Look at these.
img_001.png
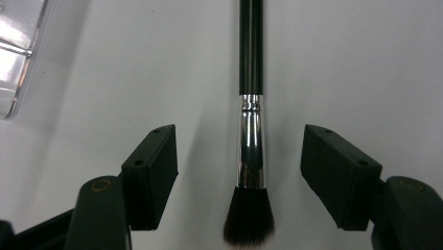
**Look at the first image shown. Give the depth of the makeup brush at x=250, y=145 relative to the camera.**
10 cm.

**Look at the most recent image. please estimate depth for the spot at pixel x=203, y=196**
13 cm.

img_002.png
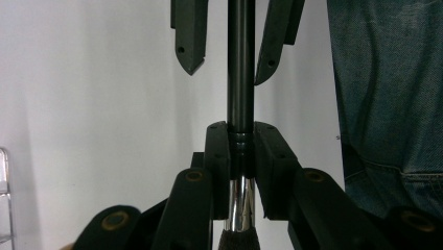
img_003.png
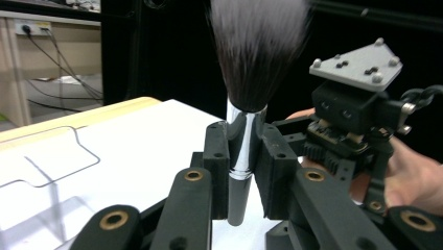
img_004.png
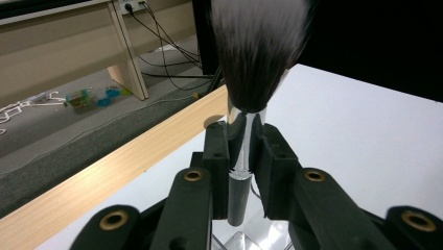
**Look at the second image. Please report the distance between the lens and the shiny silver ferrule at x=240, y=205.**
9 cm.

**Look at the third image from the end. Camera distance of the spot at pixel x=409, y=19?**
23 cm.

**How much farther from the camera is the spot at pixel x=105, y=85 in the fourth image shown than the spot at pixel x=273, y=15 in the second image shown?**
180 cm.

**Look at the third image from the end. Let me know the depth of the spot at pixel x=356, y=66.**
24 cm.

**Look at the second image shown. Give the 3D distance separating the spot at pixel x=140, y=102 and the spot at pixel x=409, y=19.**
28 cm.

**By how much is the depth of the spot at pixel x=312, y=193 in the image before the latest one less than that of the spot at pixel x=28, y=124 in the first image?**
8 cm.

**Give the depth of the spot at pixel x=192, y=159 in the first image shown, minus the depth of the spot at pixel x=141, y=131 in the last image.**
-131 cm.

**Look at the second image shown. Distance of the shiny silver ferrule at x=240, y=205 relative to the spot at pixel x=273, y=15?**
8 cm.

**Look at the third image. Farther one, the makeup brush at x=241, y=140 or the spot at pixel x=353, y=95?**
The spot at pixel x=353, y=95.

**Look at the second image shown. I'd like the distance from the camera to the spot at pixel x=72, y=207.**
21 cm.

